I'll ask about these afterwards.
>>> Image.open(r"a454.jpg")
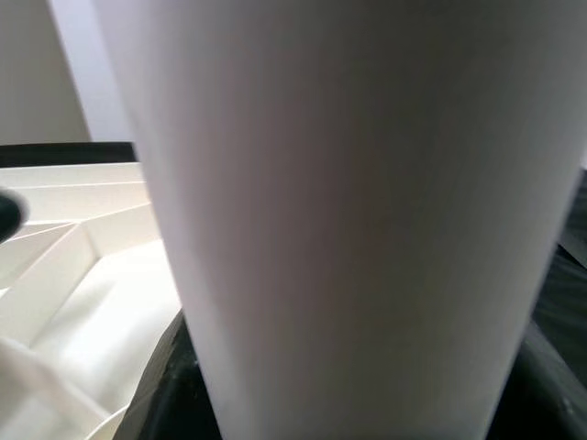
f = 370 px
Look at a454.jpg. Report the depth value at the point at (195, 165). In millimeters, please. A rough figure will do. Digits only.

45

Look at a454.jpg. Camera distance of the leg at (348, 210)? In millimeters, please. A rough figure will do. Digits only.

43

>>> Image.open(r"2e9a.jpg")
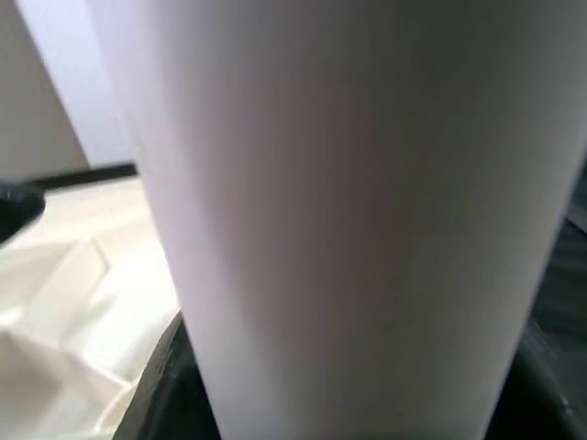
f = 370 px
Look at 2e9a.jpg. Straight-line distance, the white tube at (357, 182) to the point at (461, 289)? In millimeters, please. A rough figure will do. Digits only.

22

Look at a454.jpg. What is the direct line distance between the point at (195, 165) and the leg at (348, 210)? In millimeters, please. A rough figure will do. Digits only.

19

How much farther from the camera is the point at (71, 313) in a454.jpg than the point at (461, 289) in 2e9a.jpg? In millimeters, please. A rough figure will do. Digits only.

135

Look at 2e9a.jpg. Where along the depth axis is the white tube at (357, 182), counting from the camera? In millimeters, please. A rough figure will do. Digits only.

41

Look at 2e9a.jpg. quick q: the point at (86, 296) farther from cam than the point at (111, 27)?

Yes

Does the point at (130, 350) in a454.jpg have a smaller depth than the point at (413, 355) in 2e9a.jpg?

No

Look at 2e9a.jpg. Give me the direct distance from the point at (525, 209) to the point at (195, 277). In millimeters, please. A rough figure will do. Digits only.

46

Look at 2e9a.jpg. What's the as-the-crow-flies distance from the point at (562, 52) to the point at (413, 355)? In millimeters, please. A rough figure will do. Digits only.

41

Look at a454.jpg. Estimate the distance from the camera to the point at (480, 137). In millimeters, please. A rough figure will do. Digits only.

41

